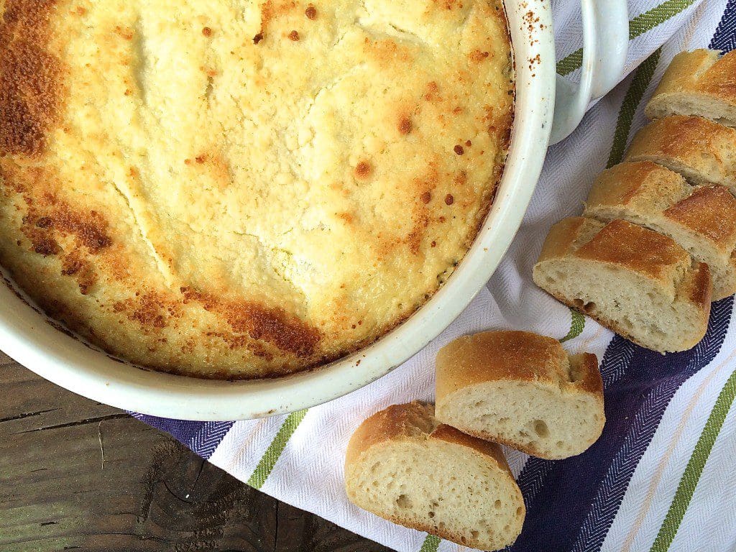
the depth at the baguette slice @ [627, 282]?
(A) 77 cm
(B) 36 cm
B
